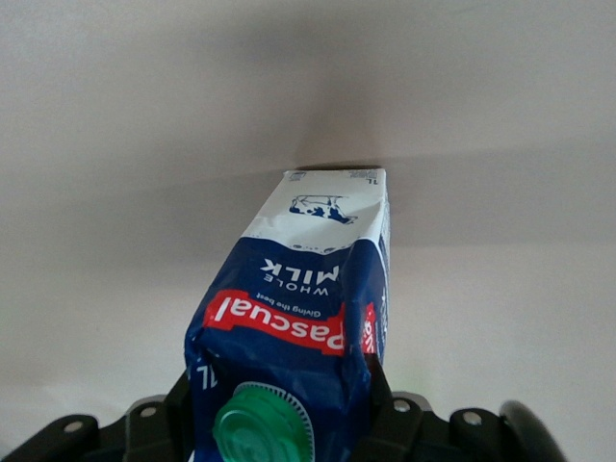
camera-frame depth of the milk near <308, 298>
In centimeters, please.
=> 13.4 cm
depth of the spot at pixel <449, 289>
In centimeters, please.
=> 33.5 cm
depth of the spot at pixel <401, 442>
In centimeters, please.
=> 9.2 cm
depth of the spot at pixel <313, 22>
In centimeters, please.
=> 22.7 cm
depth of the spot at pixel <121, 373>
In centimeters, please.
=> 52.7 cm
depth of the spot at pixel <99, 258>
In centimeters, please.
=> 38.9 cm
